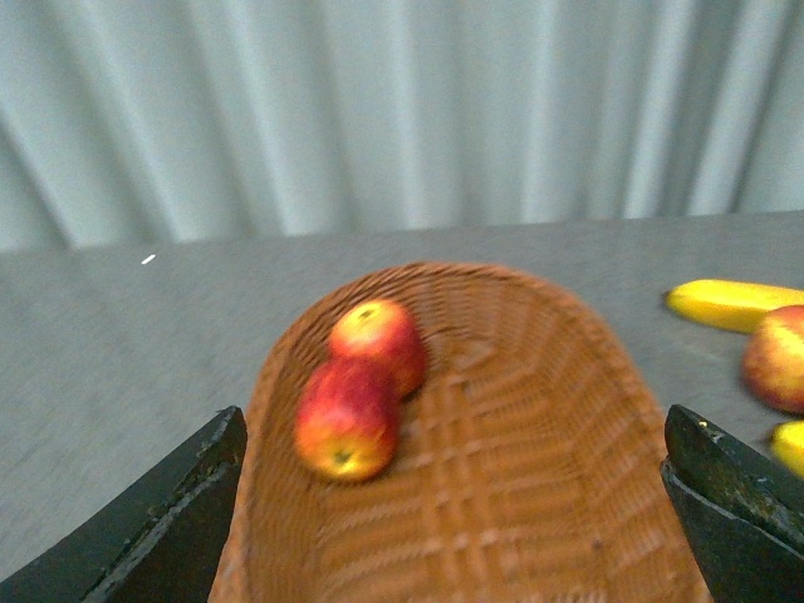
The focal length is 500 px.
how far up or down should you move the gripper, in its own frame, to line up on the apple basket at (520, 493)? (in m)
The up/down offset of the apple basket at (520, 493) from the tool axis, in the gripper's frame, is 0.17 metres down.
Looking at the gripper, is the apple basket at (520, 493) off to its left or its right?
Right, no doubt.
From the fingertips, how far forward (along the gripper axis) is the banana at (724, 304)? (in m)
Looks like 0.27 metres.
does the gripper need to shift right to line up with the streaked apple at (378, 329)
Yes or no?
no
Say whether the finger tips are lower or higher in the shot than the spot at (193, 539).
The finger tips are higher in the shot.
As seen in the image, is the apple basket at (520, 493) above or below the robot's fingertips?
The apple basket at (520, 493) appears below the robot's fingertips in the image.
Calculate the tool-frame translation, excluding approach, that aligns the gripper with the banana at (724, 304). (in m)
The in-plane displacement from the gripper axis to the banana at (724, 304) amounts to 0.25 metres to the right and 0.13 metres down.
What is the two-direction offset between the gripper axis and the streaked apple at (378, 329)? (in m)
You'd move 0.02 metres to the left and 0.11 metres down.
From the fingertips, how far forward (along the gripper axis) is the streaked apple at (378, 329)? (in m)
Estimated 0.21 metres.
